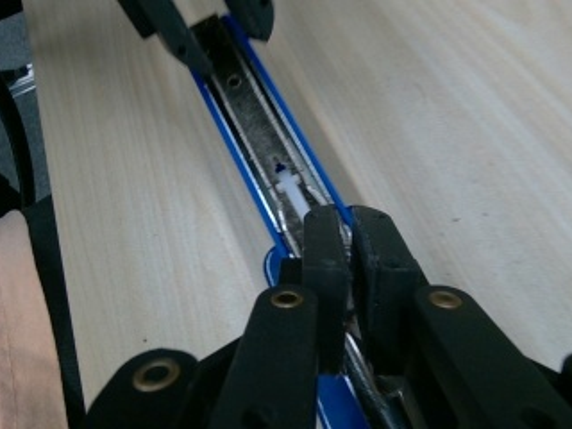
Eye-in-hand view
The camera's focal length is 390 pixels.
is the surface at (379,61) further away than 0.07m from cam Yes.
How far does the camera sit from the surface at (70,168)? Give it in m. 0.200m.
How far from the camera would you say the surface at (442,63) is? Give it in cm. 17.3cm.
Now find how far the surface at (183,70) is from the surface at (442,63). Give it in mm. 130mm.
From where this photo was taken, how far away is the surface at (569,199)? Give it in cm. 13.9cm.
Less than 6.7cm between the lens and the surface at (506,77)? No.
